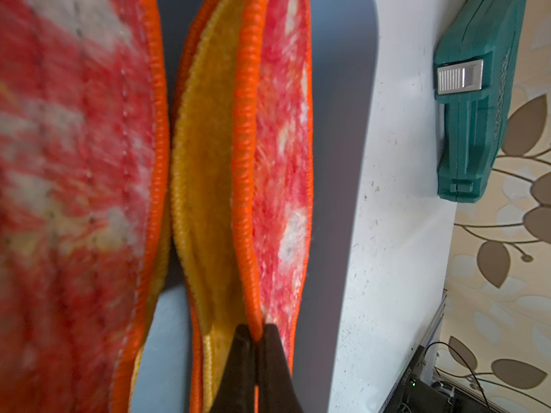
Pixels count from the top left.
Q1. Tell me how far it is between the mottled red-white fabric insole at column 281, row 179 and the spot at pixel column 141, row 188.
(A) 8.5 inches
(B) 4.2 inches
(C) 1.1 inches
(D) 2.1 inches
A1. D

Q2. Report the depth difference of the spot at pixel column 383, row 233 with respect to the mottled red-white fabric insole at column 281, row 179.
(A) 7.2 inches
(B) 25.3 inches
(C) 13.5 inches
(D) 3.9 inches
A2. A

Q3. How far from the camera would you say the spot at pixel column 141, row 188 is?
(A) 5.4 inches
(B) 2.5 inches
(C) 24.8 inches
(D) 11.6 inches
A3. B

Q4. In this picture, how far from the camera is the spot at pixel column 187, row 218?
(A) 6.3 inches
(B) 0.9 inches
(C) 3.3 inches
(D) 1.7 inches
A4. C

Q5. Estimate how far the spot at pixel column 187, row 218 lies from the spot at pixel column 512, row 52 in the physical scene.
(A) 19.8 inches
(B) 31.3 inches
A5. A

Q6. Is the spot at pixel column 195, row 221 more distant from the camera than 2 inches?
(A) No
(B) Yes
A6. B

